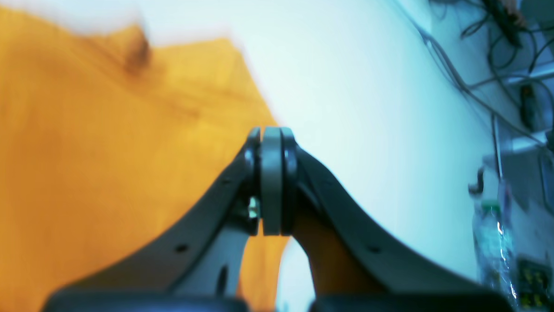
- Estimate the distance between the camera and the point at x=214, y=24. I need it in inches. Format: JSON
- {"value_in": 11.5}
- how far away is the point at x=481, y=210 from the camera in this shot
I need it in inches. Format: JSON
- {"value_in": 24.1}
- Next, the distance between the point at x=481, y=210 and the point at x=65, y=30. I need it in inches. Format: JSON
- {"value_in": 32.0}
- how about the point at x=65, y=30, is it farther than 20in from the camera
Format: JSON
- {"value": false}
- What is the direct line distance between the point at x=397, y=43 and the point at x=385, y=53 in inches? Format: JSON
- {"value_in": 2.3}
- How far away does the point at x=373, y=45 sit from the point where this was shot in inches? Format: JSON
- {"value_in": 18.7}
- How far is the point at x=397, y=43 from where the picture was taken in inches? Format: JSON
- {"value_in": 20.5}
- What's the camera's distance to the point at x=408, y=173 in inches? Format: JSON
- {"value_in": 18.5}
